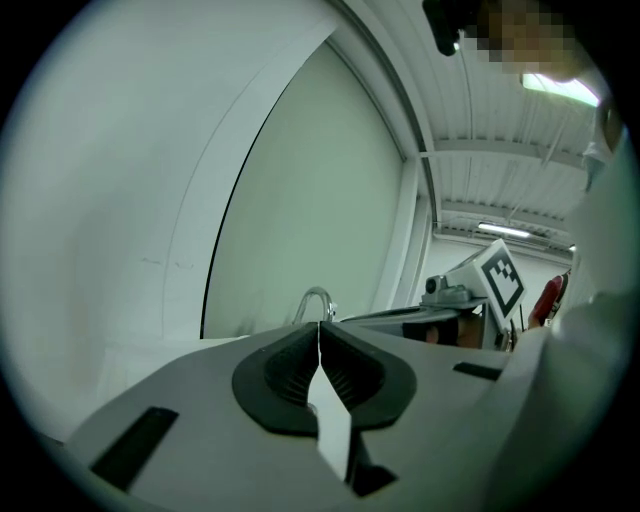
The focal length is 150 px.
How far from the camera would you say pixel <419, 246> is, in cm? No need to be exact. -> That's 208 cm.
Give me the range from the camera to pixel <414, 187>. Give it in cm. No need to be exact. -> Roughly 144 cm from the viewpoint.
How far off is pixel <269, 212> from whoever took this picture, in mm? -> 539 mm or so.
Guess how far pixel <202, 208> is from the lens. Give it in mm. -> Roughly 271 mm from the viewpoint.
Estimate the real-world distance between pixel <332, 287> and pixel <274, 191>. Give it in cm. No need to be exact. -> Looks like 62 cm.
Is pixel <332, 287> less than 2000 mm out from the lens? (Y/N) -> Y
